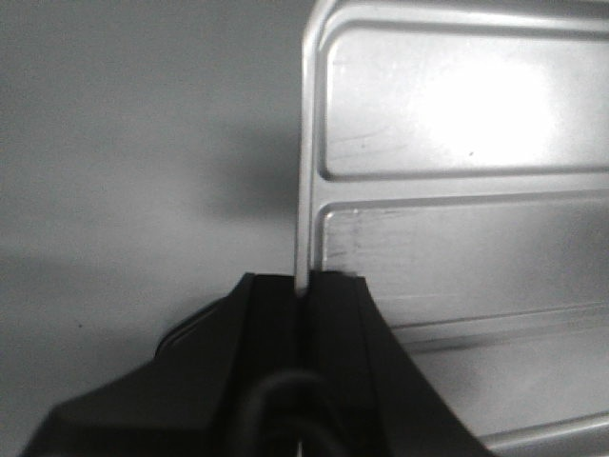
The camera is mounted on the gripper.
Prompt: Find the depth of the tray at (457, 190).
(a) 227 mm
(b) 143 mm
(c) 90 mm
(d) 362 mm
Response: b

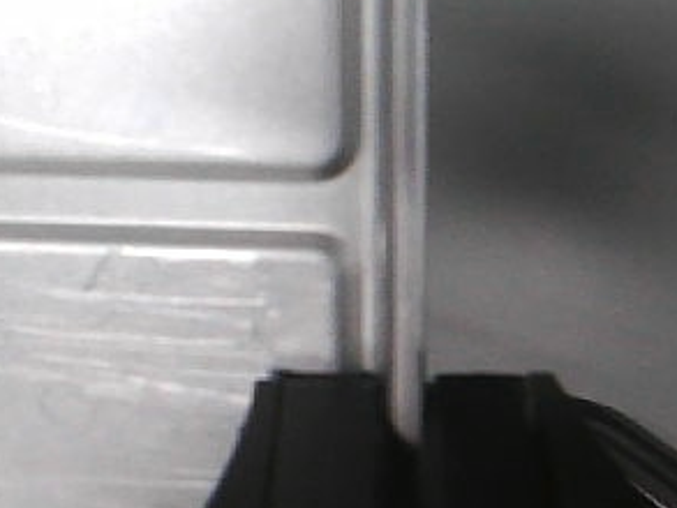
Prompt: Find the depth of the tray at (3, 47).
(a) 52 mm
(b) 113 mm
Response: b

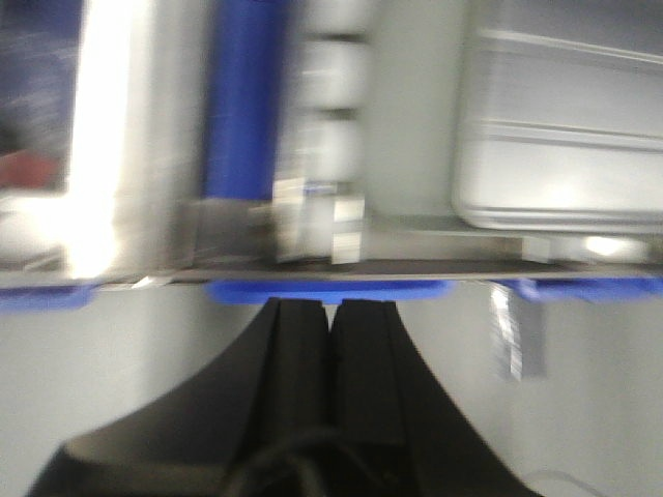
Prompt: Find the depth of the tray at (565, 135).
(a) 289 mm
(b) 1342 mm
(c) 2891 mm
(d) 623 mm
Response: a

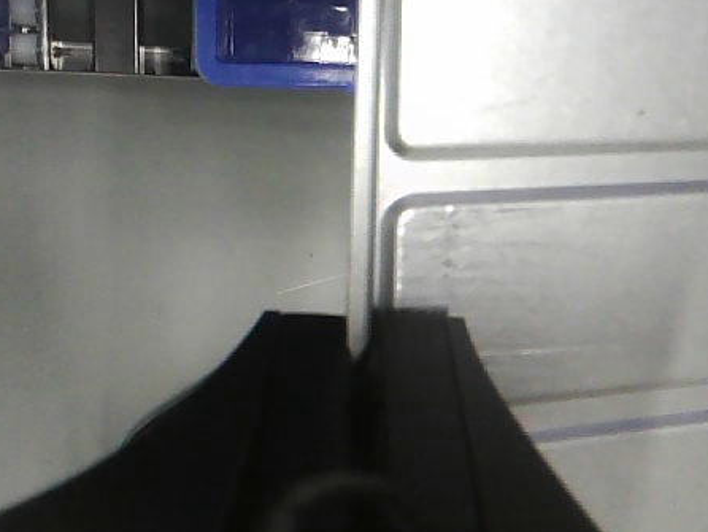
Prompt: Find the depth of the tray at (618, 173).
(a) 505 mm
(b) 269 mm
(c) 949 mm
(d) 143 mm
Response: d

